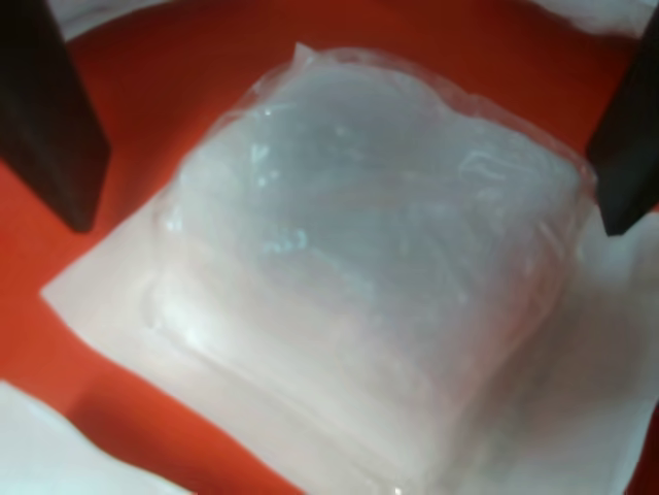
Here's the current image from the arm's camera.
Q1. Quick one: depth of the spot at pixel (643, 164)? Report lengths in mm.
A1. 96 mm

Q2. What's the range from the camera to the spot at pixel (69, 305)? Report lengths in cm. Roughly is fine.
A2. 10 cm

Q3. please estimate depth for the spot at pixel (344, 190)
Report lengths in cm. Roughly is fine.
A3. 12 cm

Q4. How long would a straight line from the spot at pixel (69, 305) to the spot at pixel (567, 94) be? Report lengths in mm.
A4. 104 mm

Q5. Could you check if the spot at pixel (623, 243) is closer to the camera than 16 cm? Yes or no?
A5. yes

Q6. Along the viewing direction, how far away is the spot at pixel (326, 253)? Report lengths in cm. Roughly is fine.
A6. 11 cm

